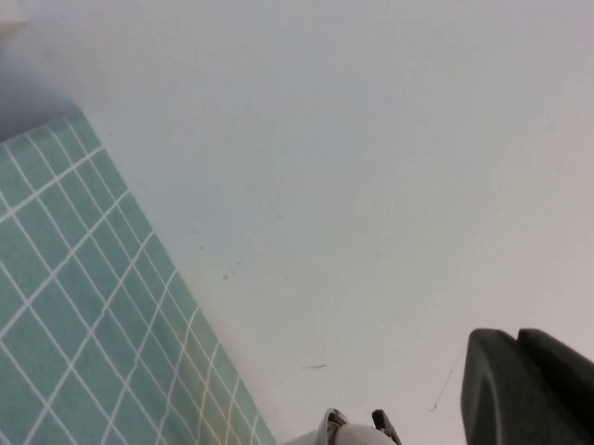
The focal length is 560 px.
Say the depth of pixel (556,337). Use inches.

26.6 in

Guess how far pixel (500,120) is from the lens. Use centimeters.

59.1 cm

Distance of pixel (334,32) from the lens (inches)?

22.4 in

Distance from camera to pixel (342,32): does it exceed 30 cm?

yes

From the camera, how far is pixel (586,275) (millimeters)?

646 mm

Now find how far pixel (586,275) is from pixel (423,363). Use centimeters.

21.3 cm

